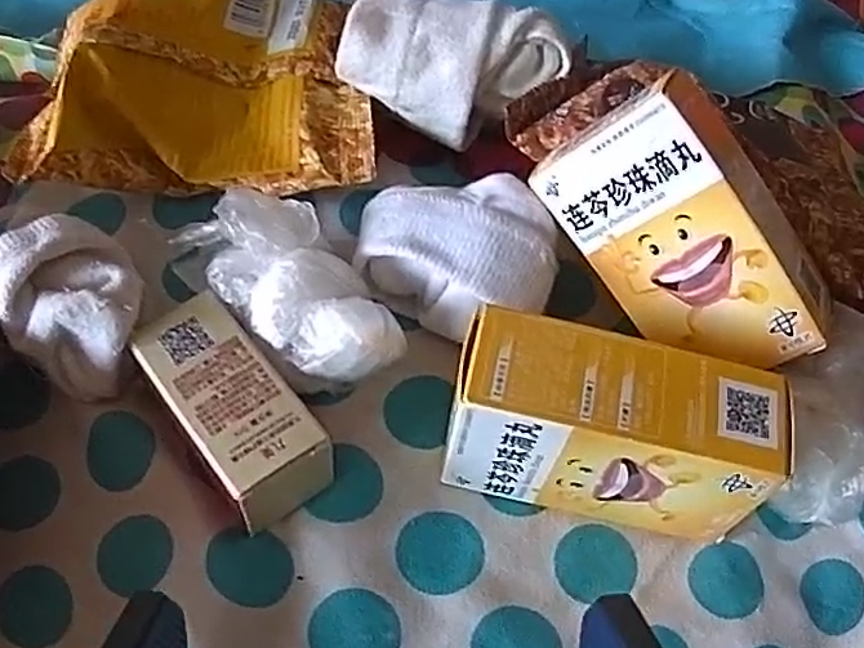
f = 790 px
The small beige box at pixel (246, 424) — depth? 20.0 centimetres
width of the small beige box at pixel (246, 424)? 2.9 centimetres
